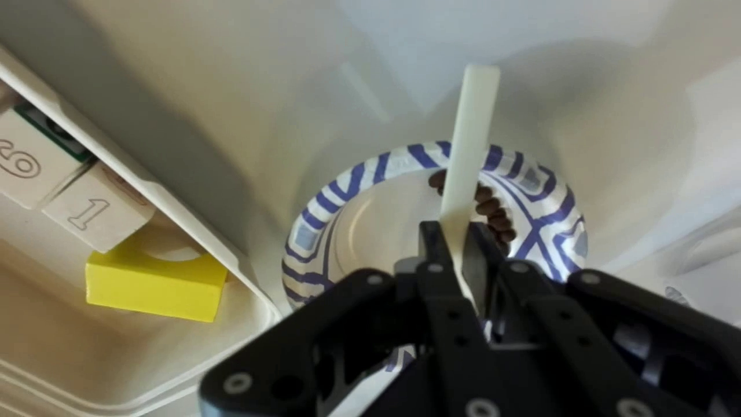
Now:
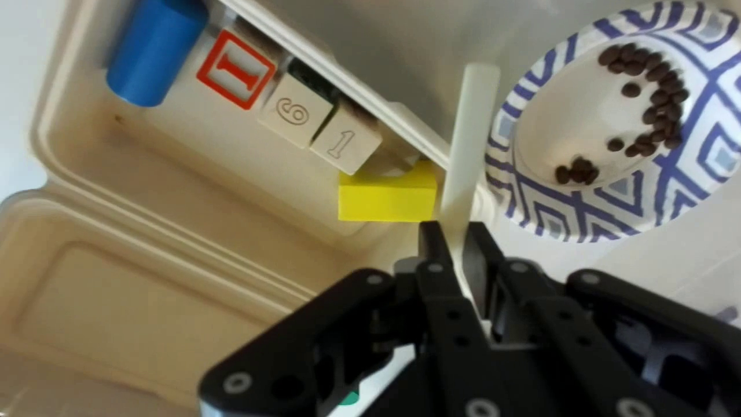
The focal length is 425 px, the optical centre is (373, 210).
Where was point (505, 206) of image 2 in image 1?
hidden
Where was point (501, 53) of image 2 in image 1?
[324, 147]
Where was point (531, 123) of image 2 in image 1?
[354, 229]
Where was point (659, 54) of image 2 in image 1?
[489, 189]
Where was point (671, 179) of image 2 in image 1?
hidden
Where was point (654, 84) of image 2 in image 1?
[485, 217]
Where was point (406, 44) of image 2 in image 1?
[208, 109]
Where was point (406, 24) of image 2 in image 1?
[210, 86]
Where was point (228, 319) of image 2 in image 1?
out of view
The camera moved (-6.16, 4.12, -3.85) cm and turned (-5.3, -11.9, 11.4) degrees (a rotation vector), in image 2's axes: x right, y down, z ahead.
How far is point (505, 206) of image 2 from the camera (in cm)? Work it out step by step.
Same point in image 1: hidden, so can't triangulate
Depth ≈ 26.5 cm
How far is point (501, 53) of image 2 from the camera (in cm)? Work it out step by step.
Same point in image 1: (324, 147)
Lens distortion: small
With the camera's turn undone = (324, 147) rotated by (5.3, 11.9, -11.4) degrees = (396, 109)
Disparity in x = 396 − 501 = -105 px
Pixels from centre = 396 − 373 = 23 px
Depth = (focal length × move right − pixels from centre × move ahead) ÷ disparity = (425 × (-6.16) − 23 × (-3.85)) ÷ (-105) = (-2618 − (-88.55)) ÷ (-105) = -2529.45 ÷ (-105) = 24.1 cm
